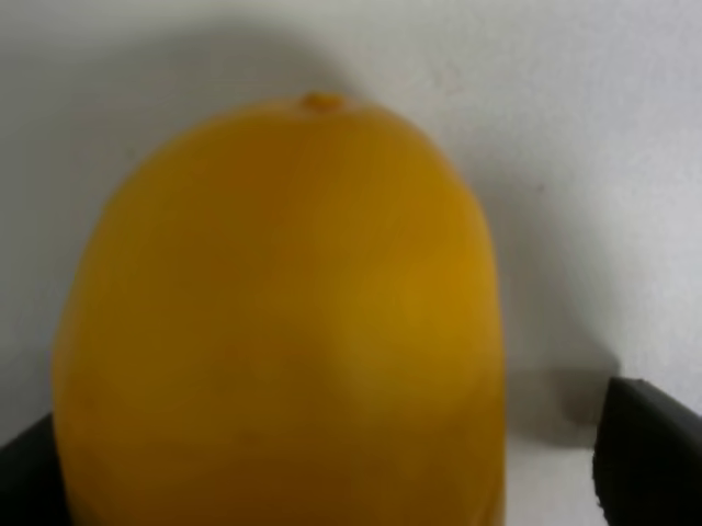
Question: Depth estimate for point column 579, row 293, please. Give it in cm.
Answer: About 11.6 centimetres

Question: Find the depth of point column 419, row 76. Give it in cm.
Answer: About 10.5 centimetres

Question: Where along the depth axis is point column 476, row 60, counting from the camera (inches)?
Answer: About 4.1 inches

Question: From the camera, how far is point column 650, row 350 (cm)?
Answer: About 11.9 centimetres

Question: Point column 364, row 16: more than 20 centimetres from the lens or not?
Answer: No

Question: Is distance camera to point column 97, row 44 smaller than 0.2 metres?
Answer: Yes

